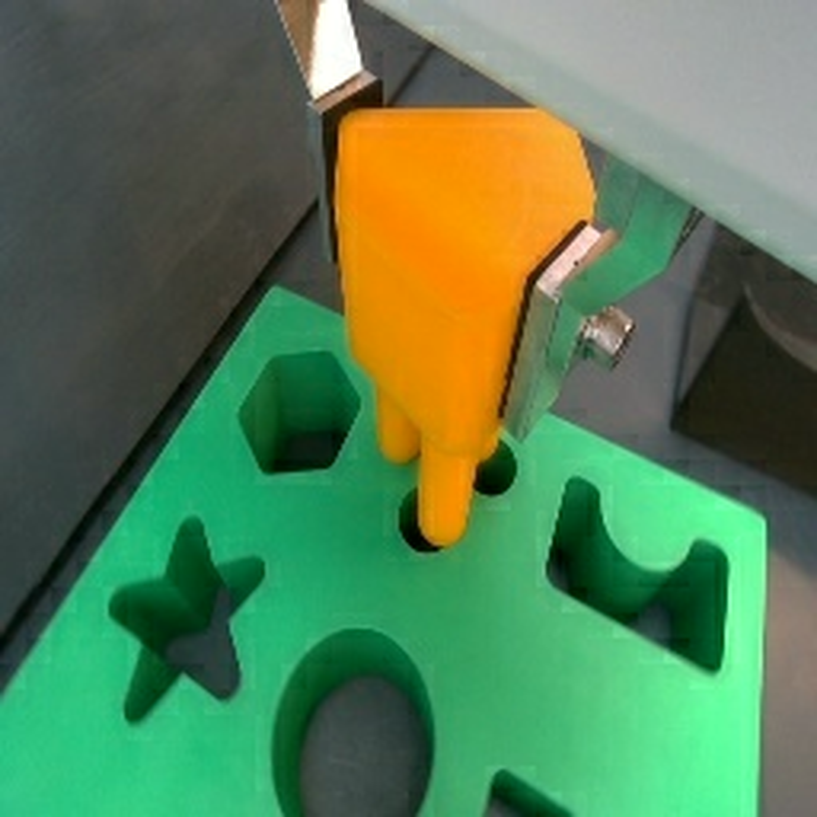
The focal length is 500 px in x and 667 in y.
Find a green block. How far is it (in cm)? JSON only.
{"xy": [272, 518], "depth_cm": 19.2}
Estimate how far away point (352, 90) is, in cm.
13.6
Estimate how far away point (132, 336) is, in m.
0.258
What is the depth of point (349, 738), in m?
0.201
